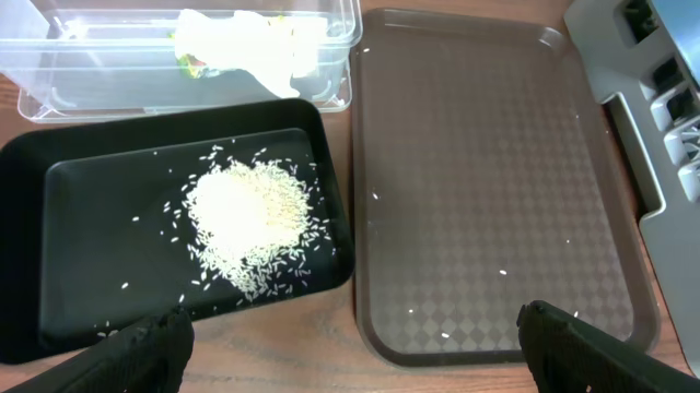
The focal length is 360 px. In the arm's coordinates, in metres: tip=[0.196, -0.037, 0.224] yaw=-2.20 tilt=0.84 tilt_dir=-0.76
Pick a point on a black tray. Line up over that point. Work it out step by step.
Black tray: pixel (91, 176)
Spot straight below the gripper: (310, 332)
Error right in the image ≈ -0.213 m
Error up in the image ≈ 0.134 m
Image right, in the arm's axes = (cos(yaw), sin(yaw)) = (cos(-2.20), sin(-2.20)) = (-0.589, -0.808)
Image up, in the arm's axes = (-sin(yaw), cos(yaw)) = (0.808, -0.589)
Move = error right × image right + error up × image up = -0.213 × (-0.589, -0.808) + 0.134 × (0.808, -0.589) = (0.234, 0.093) m
Target = tip + move = (0.196, -0.037) + (0.234, 0.093) = (0.430, 0.056) m
Distance to move = √(0.234² + 0.093²) = 0.252 m
Lined up before moving (within 0.02 m)? 0.252 ≥ 0.02, so no
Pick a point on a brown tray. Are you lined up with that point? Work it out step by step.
Brown tray: pixel (494, 229)
Spot straight below the gripper: (310, 332)
Error right in the image ≈ 0.185 m
Error up in the image ≈ 0.103 m
Image right, in the arm's axes = (cos(yaw), sin(yaw)) = (cos(-2.20), sin(-2.20)) = (-0.589, -0.808)
Image up, in the arm's axes = (-sin(yaw), cos(yaw)) = (0.808, -0.589)
Move = error right × image right + error up × image up = 0.185 × (-0.589, -0.808) + 0.103 × (0.808, -0.589) = (-0.026, -0.210) m
Target = tip + move = (0.196, -0.037) + (-0.026, -0.210) = (0.170, -0.247) m
Distance to move = √((-0.026)² + (-0.210)²) = 0.212 m
Lined up (within 0.02 m)? 0.212 ≥ 0.02, so no
